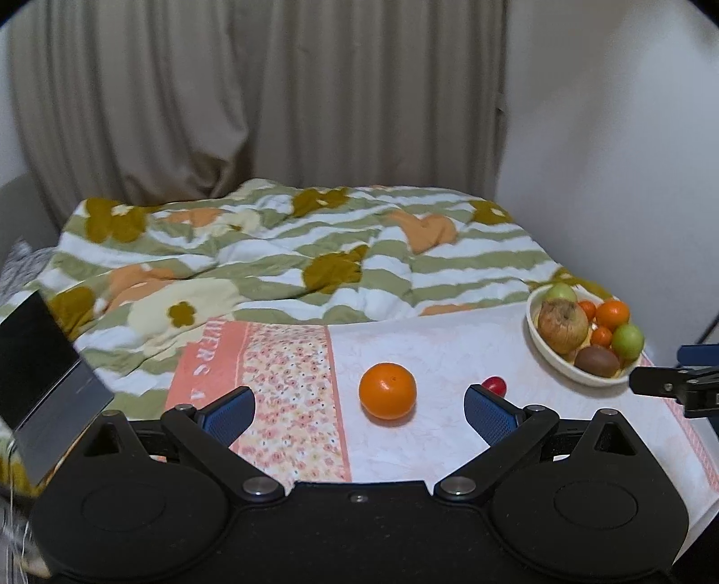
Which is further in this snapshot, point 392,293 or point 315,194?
point 315,194

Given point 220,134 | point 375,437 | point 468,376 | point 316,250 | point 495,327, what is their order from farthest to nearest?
point 220,134 > point 316,250 > point 495,327 > point 468,376 > point 375,437

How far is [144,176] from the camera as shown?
106.6 cm

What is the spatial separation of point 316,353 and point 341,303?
0.985ft

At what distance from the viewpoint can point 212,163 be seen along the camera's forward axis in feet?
3.713

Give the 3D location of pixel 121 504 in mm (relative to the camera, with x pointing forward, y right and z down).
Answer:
(45, -47, 37)

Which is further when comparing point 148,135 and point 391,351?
point 148,135

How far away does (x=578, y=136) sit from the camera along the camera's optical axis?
0.847m

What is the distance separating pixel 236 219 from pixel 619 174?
4.062 feet

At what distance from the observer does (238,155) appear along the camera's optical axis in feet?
3.861

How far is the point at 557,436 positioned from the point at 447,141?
5.180ft

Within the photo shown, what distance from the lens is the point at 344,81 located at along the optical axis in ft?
3.688

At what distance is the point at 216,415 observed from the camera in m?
0.108

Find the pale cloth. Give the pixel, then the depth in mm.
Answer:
(441, 355), 406 mm

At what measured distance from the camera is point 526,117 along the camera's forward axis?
1064 millimetres

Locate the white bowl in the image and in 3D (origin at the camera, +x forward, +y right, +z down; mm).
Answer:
(546, 353), at (376, 234, 50)

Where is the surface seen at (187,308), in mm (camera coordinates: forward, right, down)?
(696, -394, -11)

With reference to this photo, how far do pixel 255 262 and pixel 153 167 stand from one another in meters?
0.734

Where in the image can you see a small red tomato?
[494,385]

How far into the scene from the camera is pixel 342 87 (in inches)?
45.00

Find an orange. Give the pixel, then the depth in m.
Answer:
(388, 391), 0.317 m
